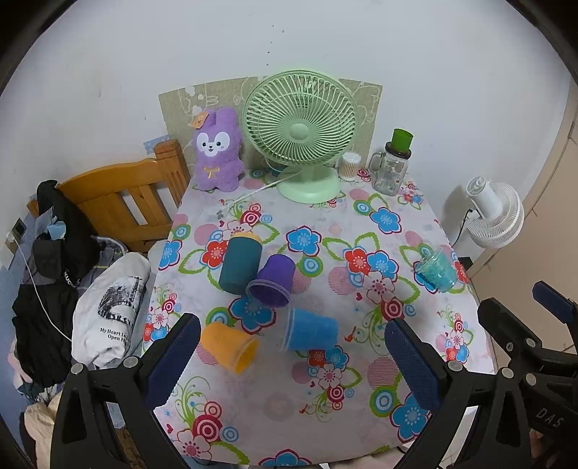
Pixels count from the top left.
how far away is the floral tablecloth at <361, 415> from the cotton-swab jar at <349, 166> About 59.5 cm.
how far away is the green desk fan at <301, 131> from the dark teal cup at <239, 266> About 26.5 cm.
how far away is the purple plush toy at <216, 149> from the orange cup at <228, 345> About 45.6 cm.
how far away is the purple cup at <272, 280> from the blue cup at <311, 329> About 9.9 cm.
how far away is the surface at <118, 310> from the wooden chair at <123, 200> About 44.7 cm.
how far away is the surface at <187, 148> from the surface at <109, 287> About 48.6 cm.
